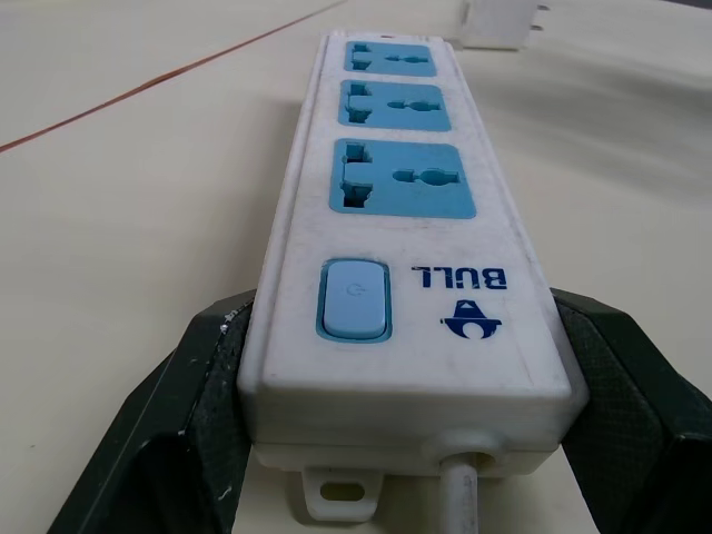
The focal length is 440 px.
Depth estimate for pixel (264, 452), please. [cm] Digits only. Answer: 7.9
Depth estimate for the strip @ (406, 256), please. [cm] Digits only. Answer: 8.6
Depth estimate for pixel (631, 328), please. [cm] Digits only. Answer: 7.0
